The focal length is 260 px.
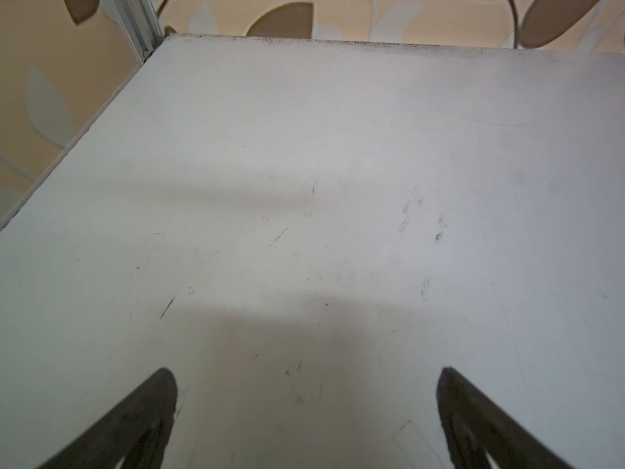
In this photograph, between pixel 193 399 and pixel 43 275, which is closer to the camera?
pixel 193 399

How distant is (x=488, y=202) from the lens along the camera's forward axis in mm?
202

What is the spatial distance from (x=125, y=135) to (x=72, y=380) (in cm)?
19.8

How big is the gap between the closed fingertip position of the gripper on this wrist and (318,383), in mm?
50

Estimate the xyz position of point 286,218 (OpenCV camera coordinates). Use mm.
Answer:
(-19, -11, 193)

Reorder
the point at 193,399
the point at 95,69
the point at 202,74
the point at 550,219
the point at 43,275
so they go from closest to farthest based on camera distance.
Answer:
1. the point at 193,399
2. the point at 43,275
3. the point at 550,219
4. the point at 202,74
5. the point at 95,69

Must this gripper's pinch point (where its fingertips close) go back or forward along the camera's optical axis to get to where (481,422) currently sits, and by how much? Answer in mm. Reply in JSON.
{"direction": "back", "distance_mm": 23}

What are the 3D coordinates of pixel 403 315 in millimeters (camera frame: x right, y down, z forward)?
(54, 45, 157)

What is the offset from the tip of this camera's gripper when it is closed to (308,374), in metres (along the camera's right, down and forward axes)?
(0.000, 0.019, 0.046)

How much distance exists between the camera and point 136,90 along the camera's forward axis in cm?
28.3

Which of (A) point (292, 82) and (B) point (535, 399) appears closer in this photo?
(B) point (535, 399)

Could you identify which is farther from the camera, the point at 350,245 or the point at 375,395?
the point at 350,245

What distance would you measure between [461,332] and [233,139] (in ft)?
0.740

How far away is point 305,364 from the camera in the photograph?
0.468ft

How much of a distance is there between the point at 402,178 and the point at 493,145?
0.095 meters

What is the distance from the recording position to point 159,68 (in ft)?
1.008

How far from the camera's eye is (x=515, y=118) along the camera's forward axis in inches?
10.08

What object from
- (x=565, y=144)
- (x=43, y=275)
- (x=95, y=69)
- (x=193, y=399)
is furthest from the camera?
(x=95, y=69)

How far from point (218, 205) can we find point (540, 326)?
22.1 cm

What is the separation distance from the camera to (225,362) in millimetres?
143

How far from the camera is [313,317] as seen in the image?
156mm

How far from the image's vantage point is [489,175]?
8.51 inches

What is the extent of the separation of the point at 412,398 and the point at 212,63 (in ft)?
1.209

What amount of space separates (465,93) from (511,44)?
0.522 feet

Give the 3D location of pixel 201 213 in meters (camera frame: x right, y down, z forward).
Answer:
(-0.084, -0.015, 0.196)

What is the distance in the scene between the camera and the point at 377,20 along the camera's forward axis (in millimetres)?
344

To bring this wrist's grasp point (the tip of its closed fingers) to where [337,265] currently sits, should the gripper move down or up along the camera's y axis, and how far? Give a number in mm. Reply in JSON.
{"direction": "up", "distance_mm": 31}
